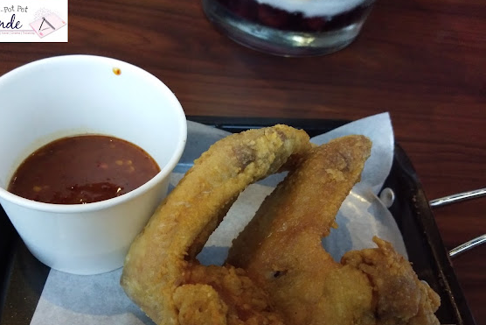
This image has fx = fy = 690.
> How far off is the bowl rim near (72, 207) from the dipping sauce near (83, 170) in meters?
0.05 m.
